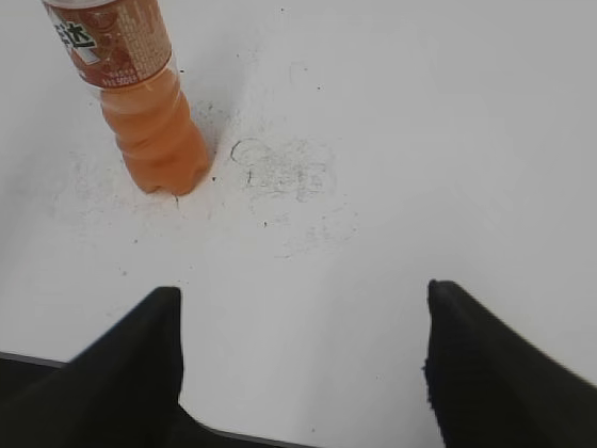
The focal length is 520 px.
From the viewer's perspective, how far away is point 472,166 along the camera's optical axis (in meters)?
0.405

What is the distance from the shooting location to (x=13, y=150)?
0.446m

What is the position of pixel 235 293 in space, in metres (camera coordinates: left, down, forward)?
(0.043, 0.047, 0.358)

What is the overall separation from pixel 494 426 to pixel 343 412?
24.1cm

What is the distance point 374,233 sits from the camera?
0.377 metres

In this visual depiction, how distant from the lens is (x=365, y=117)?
17.37 inches

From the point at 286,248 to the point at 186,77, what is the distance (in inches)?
8.24

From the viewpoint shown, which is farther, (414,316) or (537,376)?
(414,316)

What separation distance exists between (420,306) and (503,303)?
0.177 ft

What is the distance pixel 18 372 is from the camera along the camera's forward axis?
343 mm

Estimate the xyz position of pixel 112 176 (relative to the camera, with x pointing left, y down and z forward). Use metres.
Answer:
(0.149, -0.038, 0.423)

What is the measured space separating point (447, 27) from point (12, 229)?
1.366 feet

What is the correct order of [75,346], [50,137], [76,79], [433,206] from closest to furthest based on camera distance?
[75,346] → [433,206] → [50,137] → [76,79]

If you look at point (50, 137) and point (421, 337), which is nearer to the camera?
point (421, 337)

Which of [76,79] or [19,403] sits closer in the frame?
[19,403]

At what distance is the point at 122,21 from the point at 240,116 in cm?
18.7

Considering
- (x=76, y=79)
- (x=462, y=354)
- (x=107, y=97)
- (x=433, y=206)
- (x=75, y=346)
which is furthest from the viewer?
(x=76, y=79)

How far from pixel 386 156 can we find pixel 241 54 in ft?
0.597

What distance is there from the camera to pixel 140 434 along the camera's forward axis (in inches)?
3.71

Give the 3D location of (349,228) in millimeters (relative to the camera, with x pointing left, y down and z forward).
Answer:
(-37, 3, 381)

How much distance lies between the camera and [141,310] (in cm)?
10.5

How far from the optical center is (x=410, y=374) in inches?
12.55

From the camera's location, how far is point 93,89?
31.6 centimetres
